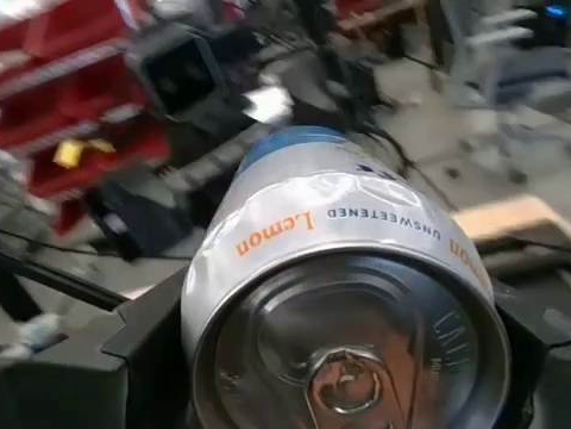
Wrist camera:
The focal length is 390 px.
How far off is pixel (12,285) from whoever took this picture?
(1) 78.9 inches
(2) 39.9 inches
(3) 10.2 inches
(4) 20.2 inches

4

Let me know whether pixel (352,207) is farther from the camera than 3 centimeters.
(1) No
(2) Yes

2

